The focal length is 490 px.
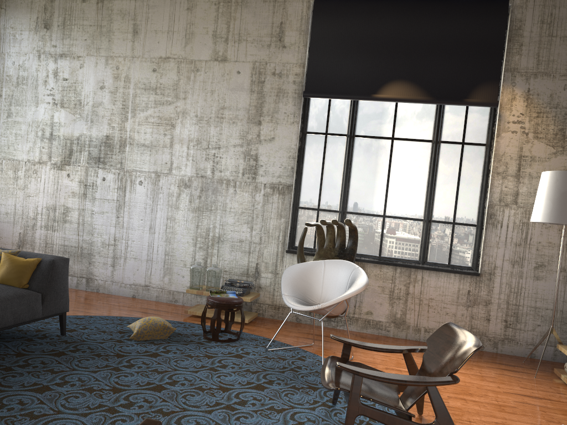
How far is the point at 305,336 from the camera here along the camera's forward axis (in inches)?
238

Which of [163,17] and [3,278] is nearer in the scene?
[3,278]

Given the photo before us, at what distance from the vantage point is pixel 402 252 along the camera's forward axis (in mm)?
6510

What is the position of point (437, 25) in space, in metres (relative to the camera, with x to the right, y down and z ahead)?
(1.95, -2.58, 6.23)

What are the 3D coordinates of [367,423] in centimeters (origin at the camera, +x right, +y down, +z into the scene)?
(63, 146, 367)

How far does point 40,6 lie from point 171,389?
6.52 m

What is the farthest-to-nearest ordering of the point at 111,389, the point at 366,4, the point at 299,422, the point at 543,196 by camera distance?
the point at 366,4, the point at 543,196, the point at 111,389, the point at 299,422

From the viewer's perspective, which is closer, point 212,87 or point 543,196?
point 543,196

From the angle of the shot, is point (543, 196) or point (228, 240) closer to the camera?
point (543, 196)

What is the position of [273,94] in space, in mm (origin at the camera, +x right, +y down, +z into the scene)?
(-133, -1833, 6738)

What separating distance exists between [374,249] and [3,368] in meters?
4.44

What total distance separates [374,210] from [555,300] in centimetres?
237

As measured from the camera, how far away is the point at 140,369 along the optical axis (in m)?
4.29

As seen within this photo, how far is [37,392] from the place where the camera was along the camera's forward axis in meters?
3.61

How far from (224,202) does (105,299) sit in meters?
2.17

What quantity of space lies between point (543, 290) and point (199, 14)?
19.3ft

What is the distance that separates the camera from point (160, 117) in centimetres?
710

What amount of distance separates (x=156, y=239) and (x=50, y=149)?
2.22 metres

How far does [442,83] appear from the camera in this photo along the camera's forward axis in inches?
246

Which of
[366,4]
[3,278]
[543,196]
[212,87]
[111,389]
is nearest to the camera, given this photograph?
[111,389]

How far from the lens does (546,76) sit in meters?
6.01

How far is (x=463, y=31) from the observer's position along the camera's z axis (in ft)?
20.2

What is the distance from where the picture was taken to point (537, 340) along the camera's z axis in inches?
239
